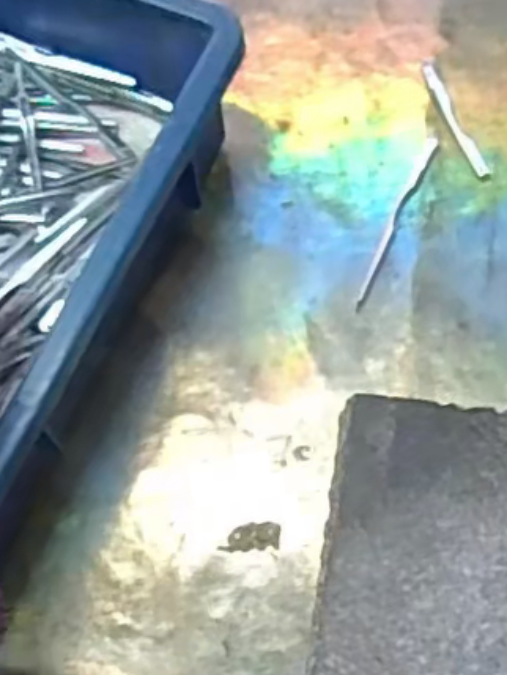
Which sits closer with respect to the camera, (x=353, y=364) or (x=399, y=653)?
(x=399, y=653)

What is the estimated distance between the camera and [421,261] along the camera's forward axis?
0.466 m

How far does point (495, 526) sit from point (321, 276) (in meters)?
0.175

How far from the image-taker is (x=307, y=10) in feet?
1.811

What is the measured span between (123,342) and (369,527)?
0.578 ft

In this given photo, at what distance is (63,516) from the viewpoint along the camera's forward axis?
1.406 feet

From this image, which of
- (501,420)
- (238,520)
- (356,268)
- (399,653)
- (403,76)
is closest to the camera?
(399,653)

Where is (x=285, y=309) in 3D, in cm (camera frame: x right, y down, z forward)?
(1.7, -1.3, 46.3)

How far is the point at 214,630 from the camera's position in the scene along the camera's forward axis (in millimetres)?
397

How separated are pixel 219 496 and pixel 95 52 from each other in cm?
25.5

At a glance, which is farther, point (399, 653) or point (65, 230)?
point (65, 230)

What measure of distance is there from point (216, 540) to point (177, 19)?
25.6 centimetres

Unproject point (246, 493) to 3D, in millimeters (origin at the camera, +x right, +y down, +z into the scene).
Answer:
(-3, 75, 424)

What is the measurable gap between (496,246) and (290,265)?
10.9cm

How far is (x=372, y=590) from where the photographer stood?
0.339 meters

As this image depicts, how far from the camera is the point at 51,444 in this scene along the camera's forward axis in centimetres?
40.2

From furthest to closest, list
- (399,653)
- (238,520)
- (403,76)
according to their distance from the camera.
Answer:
(403,76) → (238,520) → (399,653)

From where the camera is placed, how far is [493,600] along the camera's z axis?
13.14 inches

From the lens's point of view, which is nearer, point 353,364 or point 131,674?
point 131,674

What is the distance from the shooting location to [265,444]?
43.4 cm

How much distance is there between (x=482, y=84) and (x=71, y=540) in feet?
1.102

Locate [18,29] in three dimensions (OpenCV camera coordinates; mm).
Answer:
(-126, -165, 525)

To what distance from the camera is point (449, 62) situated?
0.523 m
